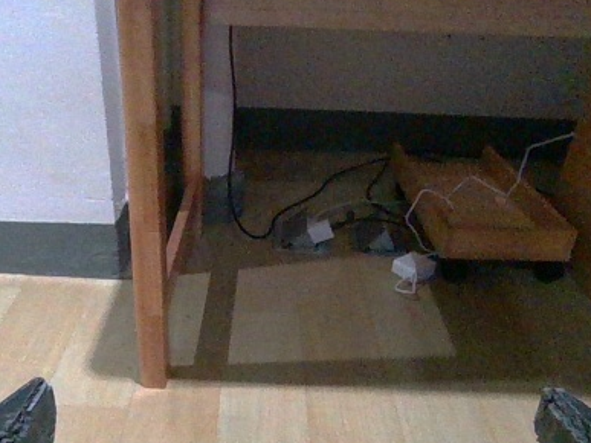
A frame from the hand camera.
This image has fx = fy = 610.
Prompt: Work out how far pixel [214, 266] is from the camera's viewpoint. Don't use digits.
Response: Forty-four inches

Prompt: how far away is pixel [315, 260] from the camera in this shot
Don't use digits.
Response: Forty-six inches

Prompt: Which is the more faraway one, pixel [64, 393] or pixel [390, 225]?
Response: Pixel [390, 225]

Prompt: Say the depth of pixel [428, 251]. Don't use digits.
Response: Forty-nine inches

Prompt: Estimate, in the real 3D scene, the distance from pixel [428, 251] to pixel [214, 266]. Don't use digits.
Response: Seventeen inches

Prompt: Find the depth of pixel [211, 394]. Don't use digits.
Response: Thirty-two inches

